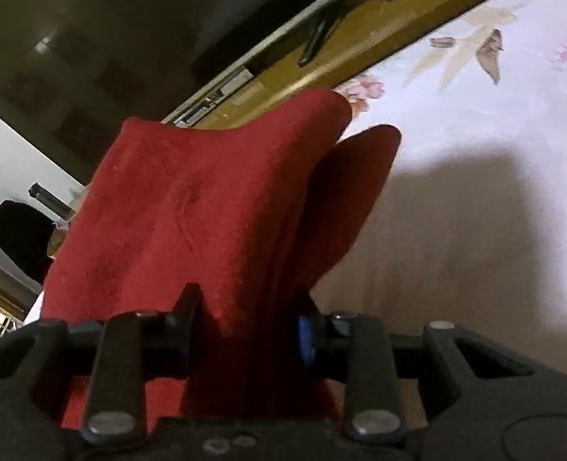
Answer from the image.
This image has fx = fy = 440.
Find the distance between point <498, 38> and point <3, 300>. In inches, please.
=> 131.9 inches
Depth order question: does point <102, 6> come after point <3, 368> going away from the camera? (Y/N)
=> Y
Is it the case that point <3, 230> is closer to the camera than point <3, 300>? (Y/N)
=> Y
